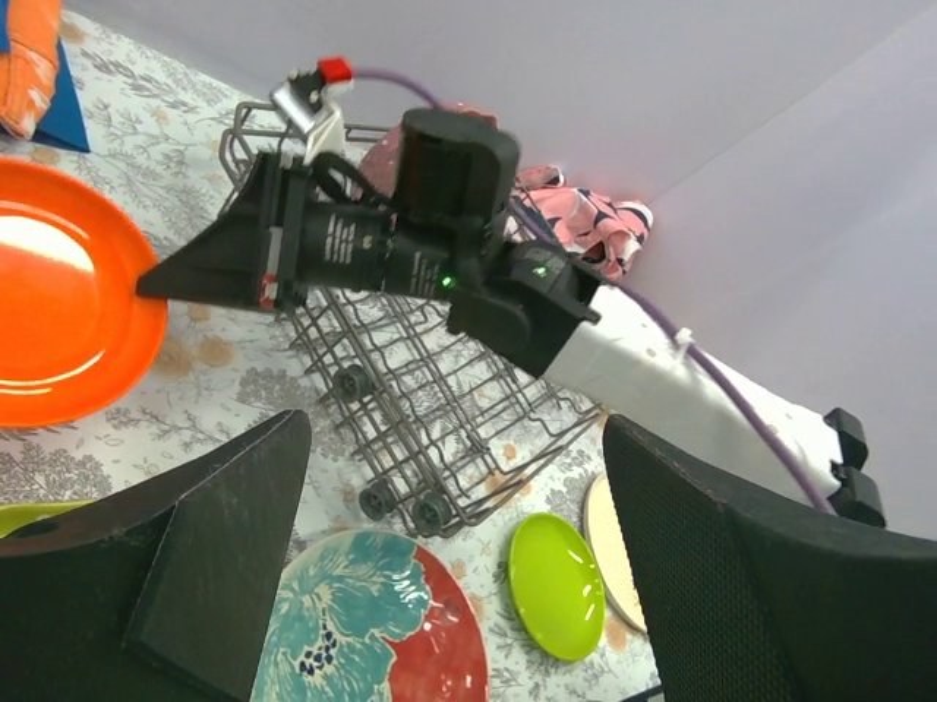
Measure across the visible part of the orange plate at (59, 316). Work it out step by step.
Physical size ≈ 13.7 cm
Edges: (84, 185), (84, 416)
Size in the image = 416 - 185 = 231 px
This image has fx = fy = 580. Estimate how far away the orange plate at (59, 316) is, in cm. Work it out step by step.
Distance from the camera = focal length · physical size / size in the image = 580 · 13.7 / 231 = 34.4 cm
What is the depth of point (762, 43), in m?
0.787
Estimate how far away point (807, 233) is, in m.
0.846
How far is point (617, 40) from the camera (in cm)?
74.1
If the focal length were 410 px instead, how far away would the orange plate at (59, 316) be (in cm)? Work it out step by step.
Distance from the camera = focal length · physical size / size in the image = 410 · 13.7 / 231 = 24.3 cm
